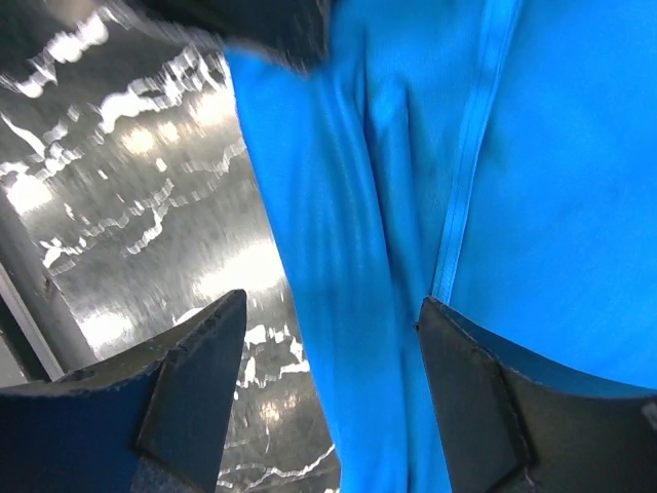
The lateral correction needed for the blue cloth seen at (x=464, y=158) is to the right.
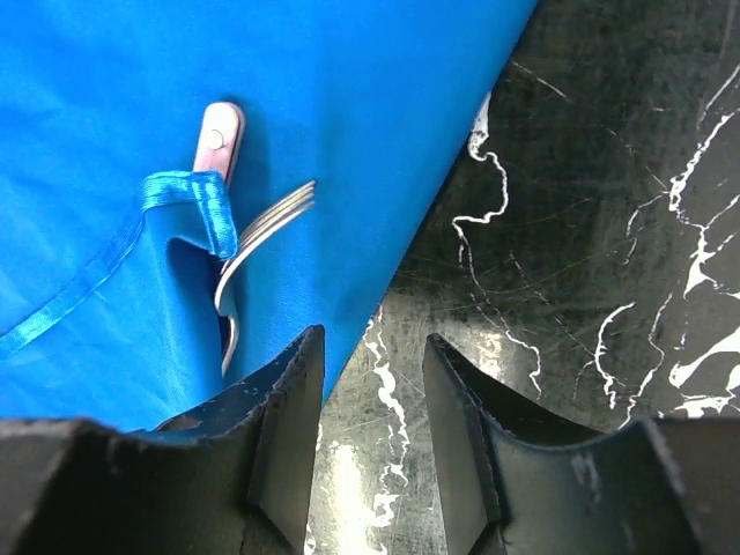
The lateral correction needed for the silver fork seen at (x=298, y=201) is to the left.
